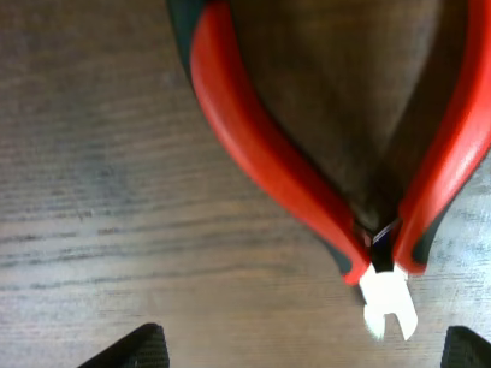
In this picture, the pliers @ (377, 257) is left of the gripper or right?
right
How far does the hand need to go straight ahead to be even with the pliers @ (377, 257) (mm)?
16
